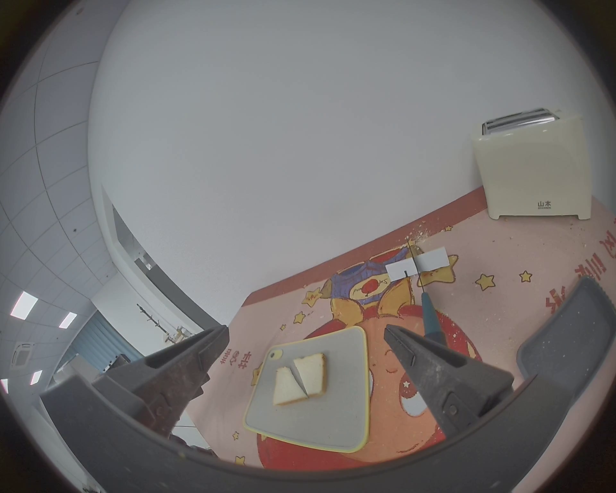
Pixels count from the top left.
Q: Which has the larger distance to the camera, the bread seen at (311, 372) or the knife seen at (428, 315)?
A. the knife
B. the bread
A: B. the bread
Q: Estimate the true distance between the knife seen at (428, 315) and the bread seen at (311, 372).
A. 20.8 cm
B. 9.5 cm
A: A. 20.8 cm
Q: Which sits closer to the camera, the spot at pixel (452, 201) or the spot at pixel (325, 357), in this frame?
A. the spot at pixel (452, 201)
B. the spot at pixel (325, 357)
A: B. the spot at pixel (325, 357)
Q: At what distance from the camera does the spot at pixel (220, 125) appear?
A. 28.2 cm
B. 19.9 cm
C. 40.0 cm
A: C. 40.0 cm
